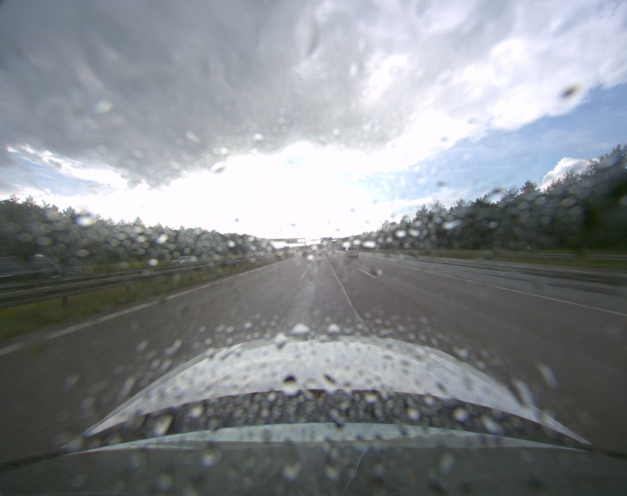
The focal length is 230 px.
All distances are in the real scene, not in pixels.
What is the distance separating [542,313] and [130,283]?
37.4 ft

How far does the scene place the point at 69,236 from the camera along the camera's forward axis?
152ft

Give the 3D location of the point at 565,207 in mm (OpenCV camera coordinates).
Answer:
(27278, -4207, 25861)

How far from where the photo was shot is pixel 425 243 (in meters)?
60.3

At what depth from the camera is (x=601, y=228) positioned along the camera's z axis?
20083 mm

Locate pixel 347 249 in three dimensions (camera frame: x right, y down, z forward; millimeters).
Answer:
(4441, 412, 35025)

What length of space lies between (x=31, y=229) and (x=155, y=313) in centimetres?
5717

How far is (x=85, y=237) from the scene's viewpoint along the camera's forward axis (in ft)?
165

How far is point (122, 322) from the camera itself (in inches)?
206

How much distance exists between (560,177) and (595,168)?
7.33 meters

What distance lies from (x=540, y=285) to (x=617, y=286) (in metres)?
2.19

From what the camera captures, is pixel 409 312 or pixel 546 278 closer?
pixel 409 312

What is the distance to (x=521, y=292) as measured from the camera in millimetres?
7571

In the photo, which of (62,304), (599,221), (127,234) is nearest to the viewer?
(62,304)

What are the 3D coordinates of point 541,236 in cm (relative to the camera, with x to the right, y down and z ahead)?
(2748, -126, 2887)

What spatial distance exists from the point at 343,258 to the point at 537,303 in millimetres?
27900

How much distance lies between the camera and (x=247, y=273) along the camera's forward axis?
51.4ft

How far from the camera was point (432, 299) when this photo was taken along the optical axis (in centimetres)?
675

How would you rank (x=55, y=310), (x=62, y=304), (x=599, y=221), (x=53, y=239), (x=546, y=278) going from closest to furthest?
(x=55, y=310)
(x=62, y=304)
(x=546, y=278)
(x=599, y=221)
(x=53, y=239)

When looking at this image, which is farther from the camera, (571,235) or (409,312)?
(571,235)

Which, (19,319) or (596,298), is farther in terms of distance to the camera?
(596,298)

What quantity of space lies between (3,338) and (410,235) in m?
76.1

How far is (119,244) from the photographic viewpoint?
5947cm
